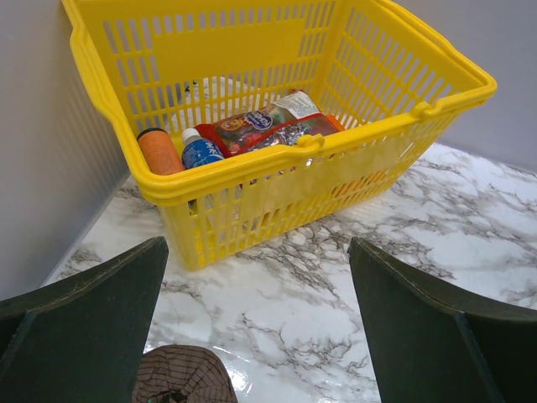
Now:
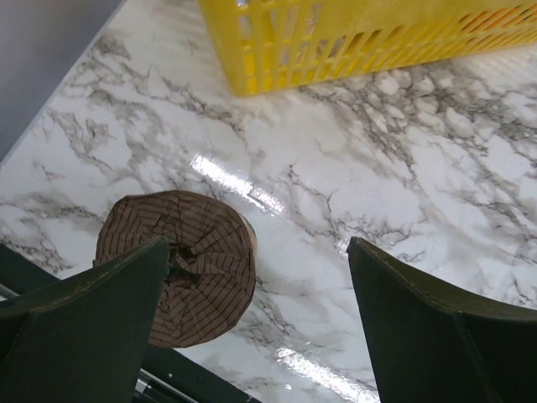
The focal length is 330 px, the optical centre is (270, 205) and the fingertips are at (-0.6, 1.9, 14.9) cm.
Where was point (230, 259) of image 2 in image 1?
[214, 390]
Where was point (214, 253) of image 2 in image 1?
[200, 390]
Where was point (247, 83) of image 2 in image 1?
[198, 259]
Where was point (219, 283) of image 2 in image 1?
out of view
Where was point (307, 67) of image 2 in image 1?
[238, 239]
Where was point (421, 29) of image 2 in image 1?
[305, 201]
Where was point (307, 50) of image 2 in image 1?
[236, 229]
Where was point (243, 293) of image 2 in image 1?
out of view
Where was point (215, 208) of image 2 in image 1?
[195, 352]
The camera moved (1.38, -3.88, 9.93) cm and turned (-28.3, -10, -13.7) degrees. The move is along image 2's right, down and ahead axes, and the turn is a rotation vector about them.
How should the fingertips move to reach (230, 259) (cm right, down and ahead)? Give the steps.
Same point in image 1: (214, 390)
Lens distortion: small
With the camera's turn undone = (214, 390) rotated by (28.3, 10, 13.7) degrees = (258, 201)
Shift in y = 201 - 259 = -58 px
Pixels from centre = 201 - 205 = -4 px
Depth = (focal length * move down - pixels from centre * move ahead) / shift = (330 * (-3.88) - (-4) * 9.93) / (-58) = (-1280.4 - (-39.72)) / (-58) = -1240.68 / (-58) = 21.4 cm
Right of the camera = (x - centre x) * depth / focal length = (230 - 270) * 21.4 / 330 = -2.6 cm
Down from the camera = (y - centre y) * depth / focal length = (259 - 205) * 21.4 / 330 = 3.5 cm
From the fingertips = (right, down, depth) - fingertips = (-2.6, 3.5, 21.4) - (-0.6, 1.9, 14.9) = (-2.0, 1.6, 6.5) cm
Between the fingers? no
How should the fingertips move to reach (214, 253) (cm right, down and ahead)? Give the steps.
Same point in image 1: (200, 390)
Lens distortion: small
With the camera's turn undone = (200, 390) rotated by (28.3, 10, 13.7) degrees = (246, 198)
Shift in y = 198 - 253 = -55 px
Pixels from centre = 198 - 205 = -7 px
Depth = (focal length * move down - pixels from centre * move ahead) / shift = (330 * (-3.88) - (-7) * 9.93) / (-55) = (-1280.4 - (-69.51)) / (-55) = -1210.89 / (-55) = 22.0 cm
Right of the camera = (x - centre x) * depth / focal length = (214 - 270) * 22.0 / 330 = -3.7 cm
Down from the camera = (y - centre y) * depth / focal length = (253 - 205) * 22.0 / 330 = 3.2 cm
From the fingertips = (right, down, depth) - fingertips = (-3.7, 3.2, 22.0) - (-0.6, 1.9, 14.9) = (-3.1, 1.3, 7.1) cm
Between the fingers? no
